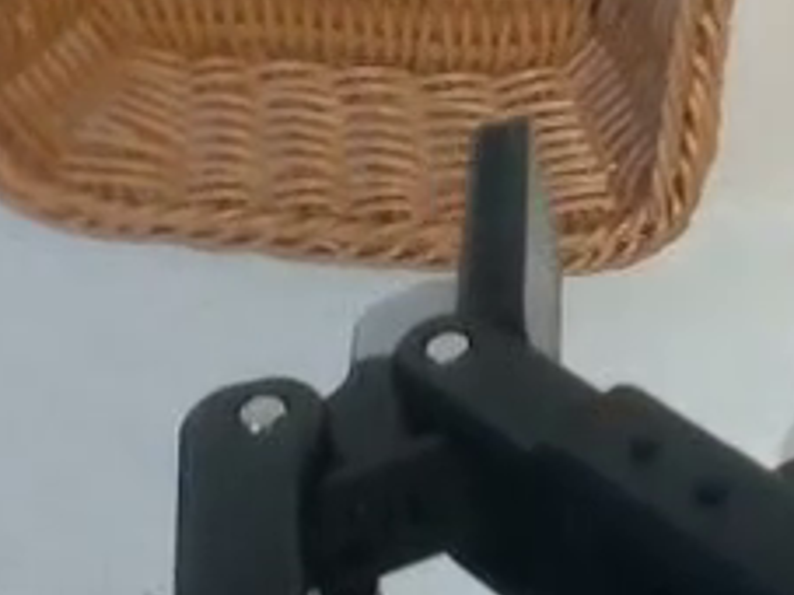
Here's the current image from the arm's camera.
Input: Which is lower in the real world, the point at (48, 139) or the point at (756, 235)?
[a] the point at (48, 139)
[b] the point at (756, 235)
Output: b
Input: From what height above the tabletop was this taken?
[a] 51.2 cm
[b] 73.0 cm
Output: a
